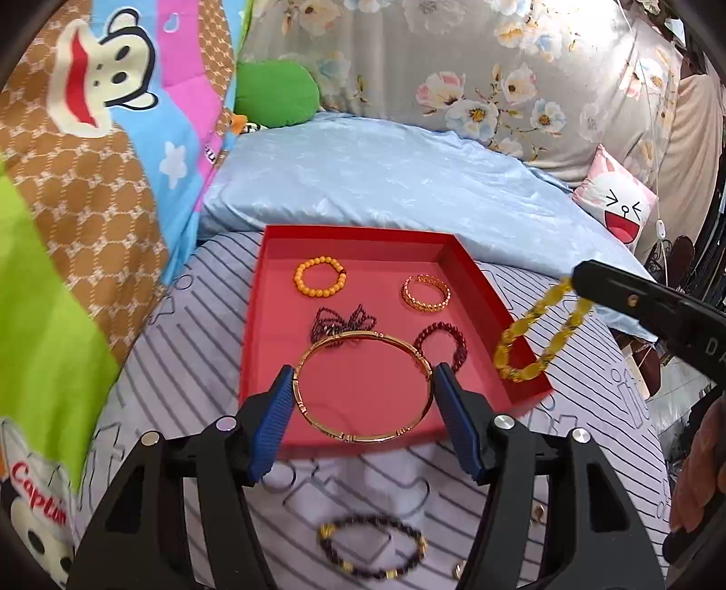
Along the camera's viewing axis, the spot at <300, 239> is 311 millimetres out.
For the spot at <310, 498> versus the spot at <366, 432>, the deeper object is the spot at <366, 432>.
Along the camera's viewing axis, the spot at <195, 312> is 244 millimetres out.
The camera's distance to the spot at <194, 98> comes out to 294 millimetres.
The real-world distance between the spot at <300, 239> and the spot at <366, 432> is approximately 218 millimetres.
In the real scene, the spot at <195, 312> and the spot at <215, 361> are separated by 66 millimetres, point to point.
